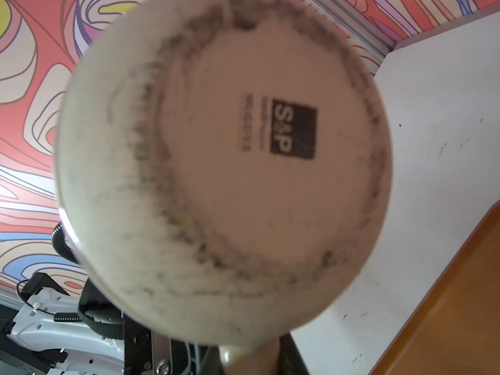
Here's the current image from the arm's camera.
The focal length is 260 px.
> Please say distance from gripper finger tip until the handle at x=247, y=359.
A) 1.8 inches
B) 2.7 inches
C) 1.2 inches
C)
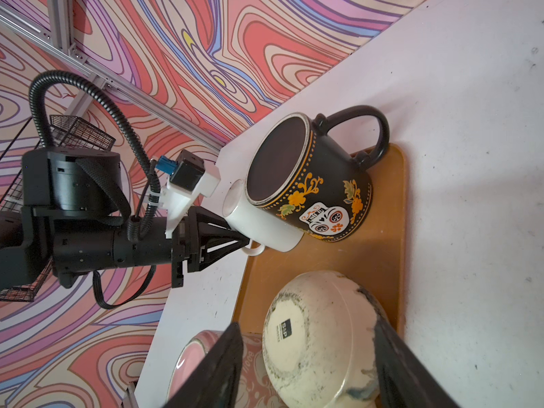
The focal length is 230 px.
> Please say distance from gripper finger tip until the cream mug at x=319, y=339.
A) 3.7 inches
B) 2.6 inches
B)
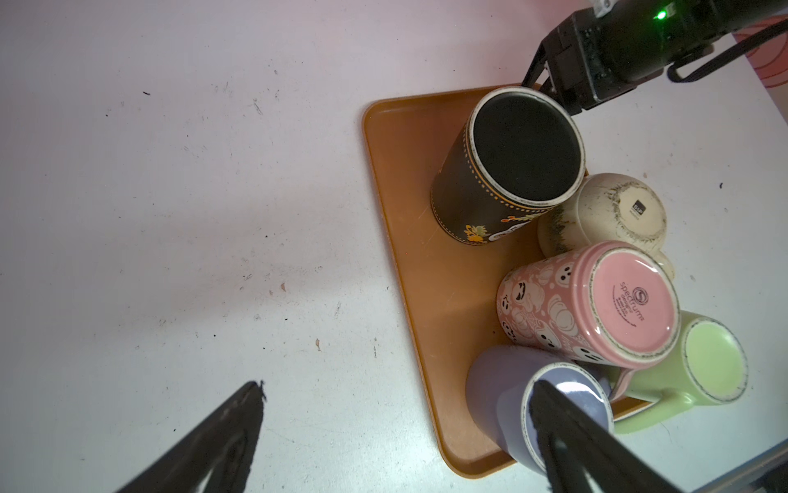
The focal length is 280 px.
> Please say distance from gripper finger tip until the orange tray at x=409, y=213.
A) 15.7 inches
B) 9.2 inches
B)
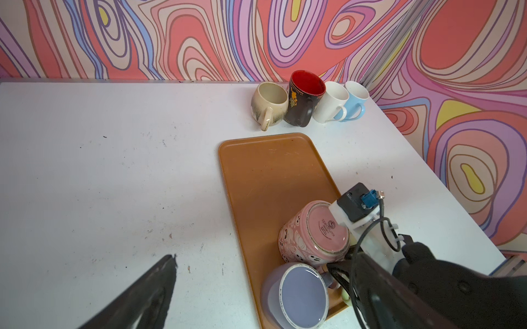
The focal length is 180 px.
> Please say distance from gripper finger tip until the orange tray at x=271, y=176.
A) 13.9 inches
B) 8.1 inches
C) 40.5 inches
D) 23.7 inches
A)
